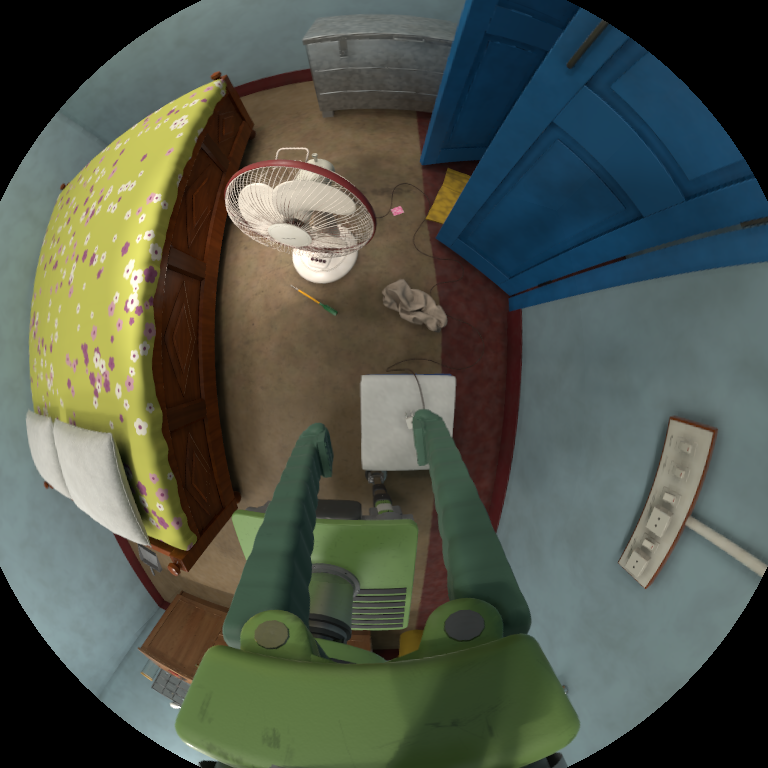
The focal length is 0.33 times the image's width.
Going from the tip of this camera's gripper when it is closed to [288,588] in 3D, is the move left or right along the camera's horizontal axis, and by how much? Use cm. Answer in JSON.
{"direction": "left", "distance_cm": 1.9}

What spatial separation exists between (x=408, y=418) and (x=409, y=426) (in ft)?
0.077

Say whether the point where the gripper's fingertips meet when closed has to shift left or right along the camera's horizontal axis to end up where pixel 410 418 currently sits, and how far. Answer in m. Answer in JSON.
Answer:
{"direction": "right", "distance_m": 0.084}

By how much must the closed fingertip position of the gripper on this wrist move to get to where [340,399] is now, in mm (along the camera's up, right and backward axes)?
(-14, -170, -823)

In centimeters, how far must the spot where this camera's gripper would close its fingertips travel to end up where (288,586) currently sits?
17.0

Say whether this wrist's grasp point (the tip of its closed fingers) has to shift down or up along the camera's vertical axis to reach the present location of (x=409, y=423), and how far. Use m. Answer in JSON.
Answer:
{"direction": "down", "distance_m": 0.060}

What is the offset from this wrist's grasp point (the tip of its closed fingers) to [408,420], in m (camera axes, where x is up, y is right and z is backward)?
(-0.051, 0.079, -0.478)

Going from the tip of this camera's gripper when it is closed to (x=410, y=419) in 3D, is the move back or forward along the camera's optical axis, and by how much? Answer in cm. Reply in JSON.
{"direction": "forward", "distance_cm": 47.8}

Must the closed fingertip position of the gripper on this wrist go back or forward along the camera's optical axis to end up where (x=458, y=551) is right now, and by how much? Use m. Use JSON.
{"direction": "back", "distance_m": 0.161}

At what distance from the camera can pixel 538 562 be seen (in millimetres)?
671

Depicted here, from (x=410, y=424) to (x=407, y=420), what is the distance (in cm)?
1.5

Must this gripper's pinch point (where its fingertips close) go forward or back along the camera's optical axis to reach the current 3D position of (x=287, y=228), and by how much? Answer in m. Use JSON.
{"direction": "forward", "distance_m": 0.303}

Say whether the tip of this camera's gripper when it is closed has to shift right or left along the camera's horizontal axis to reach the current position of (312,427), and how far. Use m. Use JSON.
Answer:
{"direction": "left", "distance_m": 0.052}

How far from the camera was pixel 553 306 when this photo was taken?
70.7cm

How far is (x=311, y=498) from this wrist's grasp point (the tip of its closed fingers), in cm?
10.0

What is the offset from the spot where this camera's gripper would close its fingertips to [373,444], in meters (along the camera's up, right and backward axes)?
(-0.128, -0.020, -0.514)

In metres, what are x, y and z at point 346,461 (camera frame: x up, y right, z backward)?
(-0.342, -0.165, -1.087)

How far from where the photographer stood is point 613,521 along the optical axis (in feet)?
1.307

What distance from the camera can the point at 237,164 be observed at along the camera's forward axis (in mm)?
780
